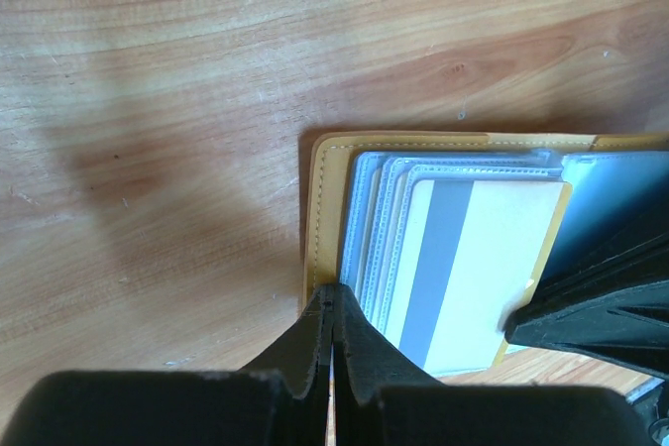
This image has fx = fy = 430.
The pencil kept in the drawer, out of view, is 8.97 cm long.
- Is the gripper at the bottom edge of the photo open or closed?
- Closed, or nearly so
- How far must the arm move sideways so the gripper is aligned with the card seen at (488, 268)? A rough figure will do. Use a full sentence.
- The left-right offset of the card seen at (488, 268) with respect to the end effector is 0.05 m to the right.
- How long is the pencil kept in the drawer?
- The pencil is 8.97 cm long.
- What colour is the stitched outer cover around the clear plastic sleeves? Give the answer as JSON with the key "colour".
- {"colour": "tan"}
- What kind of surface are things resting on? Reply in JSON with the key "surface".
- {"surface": "wood-grain surface"}
